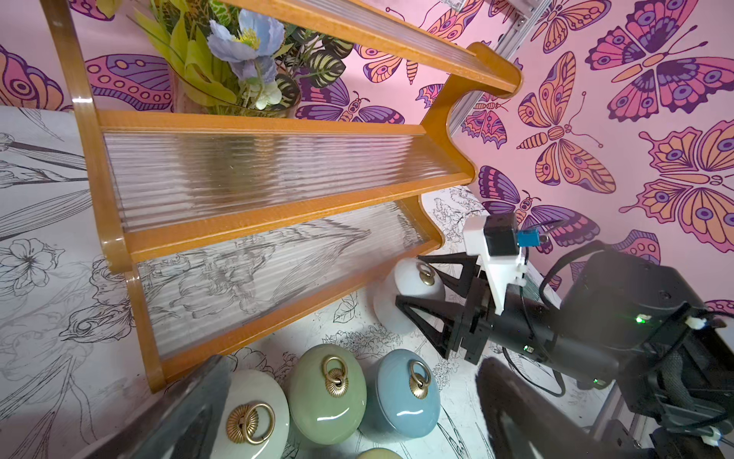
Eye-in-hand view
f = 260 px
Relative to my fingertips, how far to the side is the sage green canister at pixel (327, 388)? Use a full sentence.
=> The horizontal offset in the image from the tool tip to the sage green canister at pixel (327, 388) is 0.024 metres to the left.
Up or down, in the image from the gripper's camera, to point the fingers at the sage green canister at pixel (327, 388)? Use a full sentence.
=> In the wrist camera image, pointing straight at the sage green canister at pixel (327, 388) requires the gripper to move down.
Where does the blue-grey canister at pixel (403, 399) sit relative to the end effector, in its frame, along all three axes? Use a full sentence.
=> Relative to the jaws and in their own frame, the blue-grey canister at pixel (403, 399) is 0.047 metres to the right, 0.164 metres down and 0.087 metres forward.
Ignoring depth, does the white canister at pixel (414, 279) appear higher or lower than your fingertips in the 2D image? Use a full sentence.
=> In the 2D image, the white canister at pixel (414, 279) appears higher than the fingertips.
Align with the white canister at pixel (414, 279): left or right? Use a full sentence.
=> The white canister at pixel (414, 279) is positioned to the gripper's right.
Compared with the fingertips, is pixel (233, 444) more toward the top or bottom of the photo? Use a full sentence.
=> Pixel (233, 444) is nearer the bottom of the photo than the fingertips.
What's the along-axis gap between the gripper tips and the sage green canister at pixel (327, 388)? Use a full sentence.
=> To be level with the sage green canister at pixel (327, 388), the gripper must still advance 0.077 metres.
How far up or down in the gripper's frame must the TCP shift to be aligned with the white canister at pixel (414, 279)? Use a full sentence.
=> The up/down offset of the white canister at pixel (414, 279) from the tool axis, in the gripper's frame, is 0.115 metres down.
